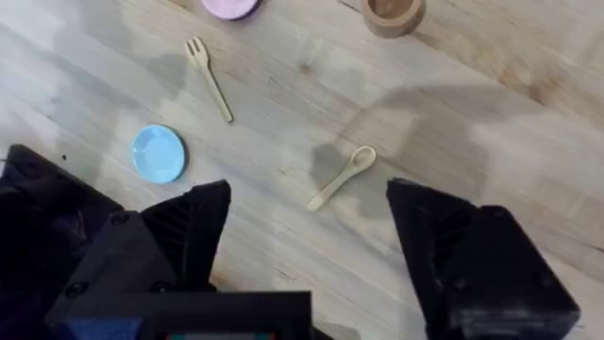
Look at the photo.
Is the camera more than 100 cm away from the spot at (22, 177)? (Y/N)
N
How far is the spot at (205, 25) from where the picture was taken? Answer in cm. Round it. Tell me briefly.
In camera coordinates, the spot at (205, 25) has a depth of 43 cm.
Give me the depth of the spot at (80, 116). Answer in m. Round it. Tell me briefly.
Relative to the camera, the spot at (80, 116) sits at a depth of 0.49 m.
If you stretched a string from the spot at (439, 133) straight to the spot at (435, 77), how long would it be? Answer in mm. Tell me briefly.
The 3D distance between the spot at (439, 133) and the spot at (435, 77) comes to 62 mm.
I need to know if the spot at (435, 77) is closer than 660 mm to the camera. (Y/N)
Y
